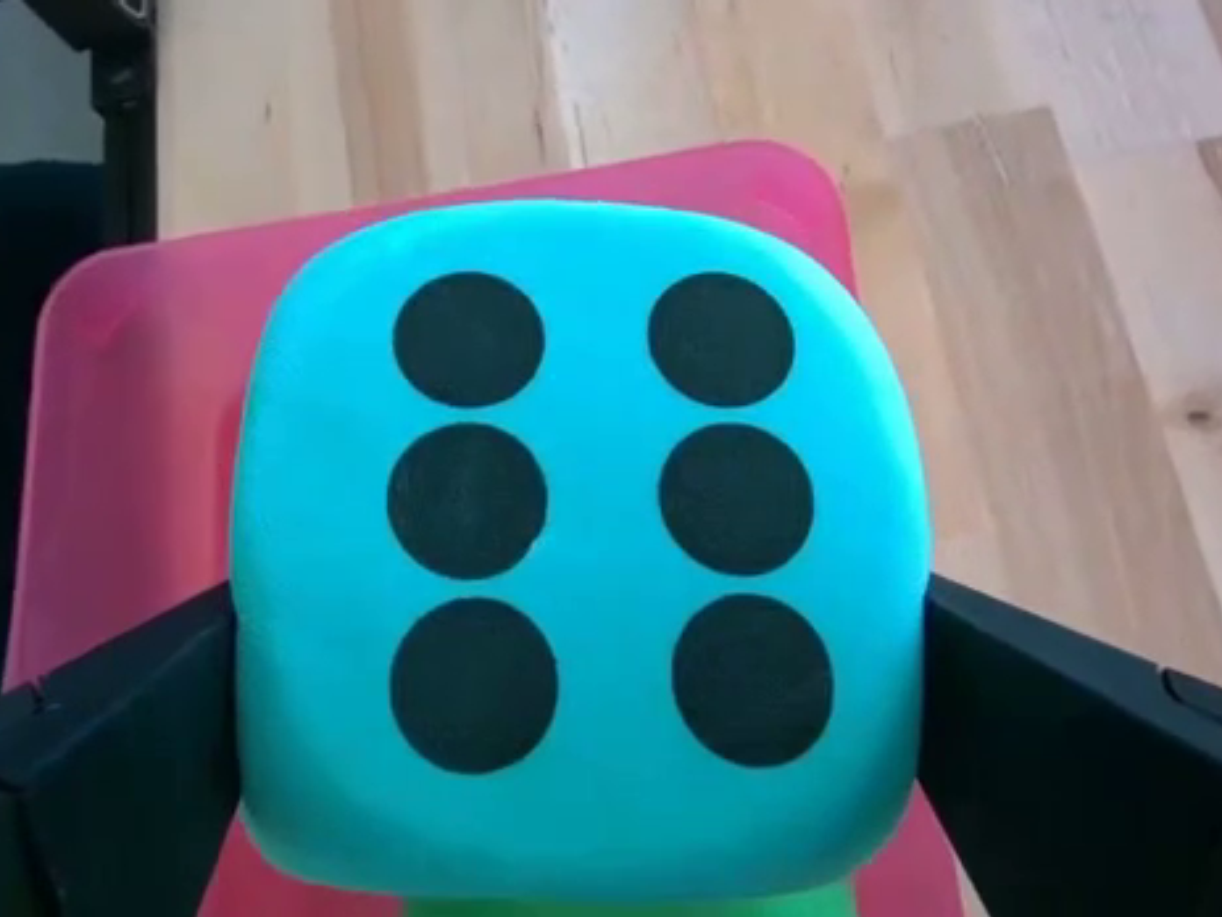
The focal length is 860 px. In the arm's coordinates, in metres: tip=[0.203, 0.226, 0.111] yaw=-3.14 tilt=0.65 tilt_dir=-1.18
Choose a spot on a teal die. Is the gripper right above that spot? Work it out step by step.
Teal die: pixel (580, 538)
Where the gripper would land: (592, 616)
Offset right in the image ~ 0.004 m
Offset up in the image ~ 0.006 m
Image right, in the arm's axes = (cos(yaw), sin(yaw)) = (cos(-3.14), sin(-3.14)) = (-1.000, -0.002)
Image up, in the arm's axes = (-sin(yaw), cos(yaw)) = (0.002, -1.000)
Move = offset right * image right + offset up * image up = 0.004 * (-1.000, -0.002) + 0.006 * (0.002, -1.000) = (-0.004, -0.006) m
Target = tip + move = (0.203, 0.226) + (-0.004, -0.006) = (0.199, 0.220) m
Length of the move = sqrt((-0.004)**2 + (-0.006)**2) = 0.007 m
Lined up (within 0.02 m)? 0.007 < 0.02, so yes
